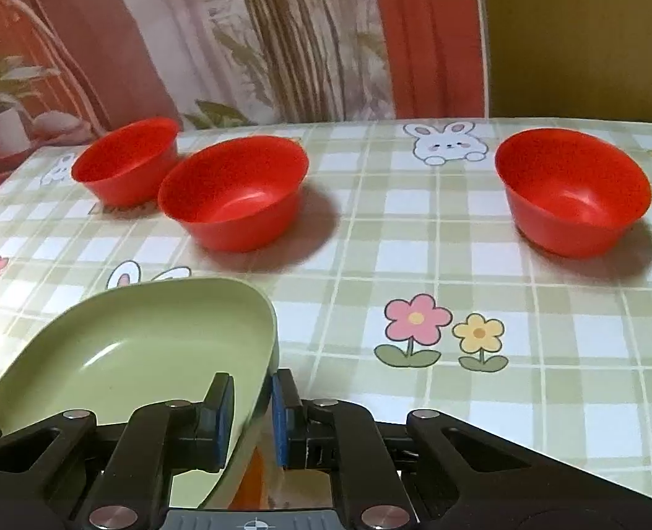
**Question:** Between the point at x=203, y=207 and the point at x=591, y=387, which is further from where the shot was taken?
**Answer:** the point at x=203, y=207

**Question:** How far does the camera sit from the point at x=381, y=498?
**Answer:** Looks like 0.063 m.

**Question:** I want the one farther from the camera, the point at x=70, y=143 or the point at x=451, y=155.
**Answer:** the point at x=70, y=143

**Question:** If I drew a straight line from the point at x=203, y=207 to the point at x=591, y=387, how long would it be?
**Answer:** I'd say 0.329 m.

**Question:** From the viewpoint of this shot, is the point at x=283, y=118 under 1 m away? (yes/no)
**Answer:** Yes.

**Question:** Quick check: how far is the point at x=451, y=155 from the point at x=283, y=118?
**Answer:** My estimate is 0.253 m.

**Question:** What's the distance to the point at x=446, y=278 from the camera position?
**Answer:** 0.315 m.

